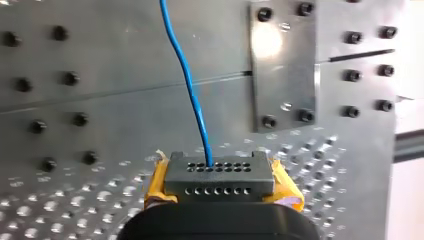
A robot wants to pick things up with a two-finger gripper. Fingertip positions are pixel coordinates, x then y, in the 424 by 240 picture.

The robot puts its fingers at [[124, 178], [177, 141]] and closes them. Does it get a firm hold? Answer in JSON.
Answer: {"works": false, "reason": "misses"}

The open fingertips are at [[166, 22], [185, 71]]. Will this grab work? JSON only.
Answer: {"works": false, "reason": "finger_hits_object"}

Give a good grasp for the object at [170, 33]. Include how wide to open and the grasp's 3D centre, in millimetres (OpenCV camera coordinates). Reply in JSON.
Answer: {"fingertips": [[165, 10], [203, 131]], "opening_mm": 73, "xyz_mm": [-16, -31, 176]}

